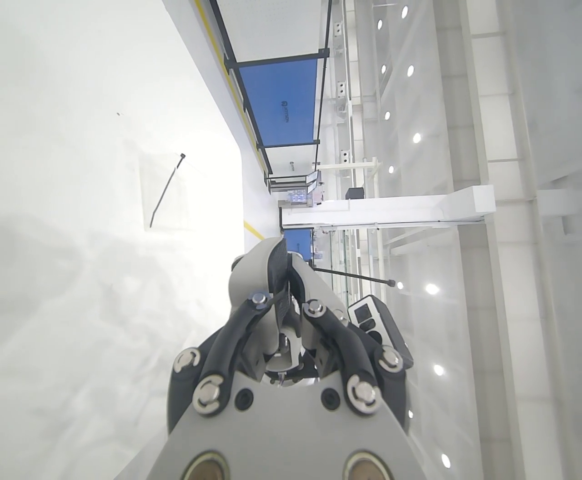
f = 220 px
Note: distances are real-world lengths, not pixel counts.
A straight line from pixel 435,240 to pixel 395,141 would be 2.4 metres long.
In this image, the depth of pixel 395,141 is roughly 4.5 metres.
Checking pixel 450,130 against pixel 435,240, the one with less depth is pixel 450,130.
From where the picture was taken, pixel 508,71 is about 2.5 metres away.
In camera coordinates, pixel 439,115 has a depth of 3.4 metres.
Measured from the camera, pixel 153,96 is 0.3 metres away.
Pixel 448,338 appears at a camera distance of 3.4 metres.
